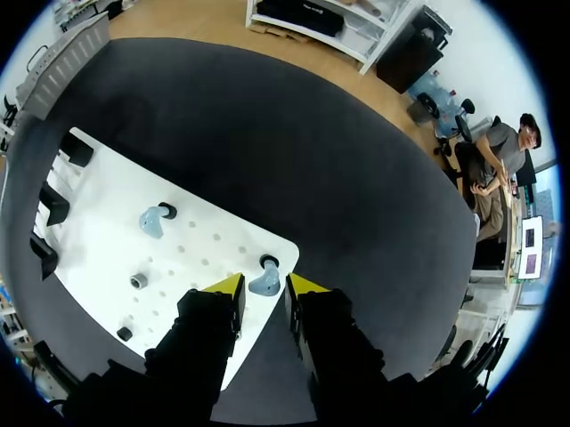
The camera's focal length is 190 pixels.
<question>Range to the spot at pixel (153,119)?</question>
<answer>14 cm</answer>
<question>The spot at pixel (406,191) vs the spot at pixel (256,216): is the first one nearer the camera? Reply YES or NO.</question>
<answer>NO</answer>
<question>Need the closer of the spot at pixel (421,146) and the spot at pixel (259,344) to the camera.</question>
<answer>The spot at pixel (259,344)</answer>
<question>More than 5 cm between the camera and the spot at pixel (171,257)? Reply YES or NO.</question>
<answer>YES</answer>
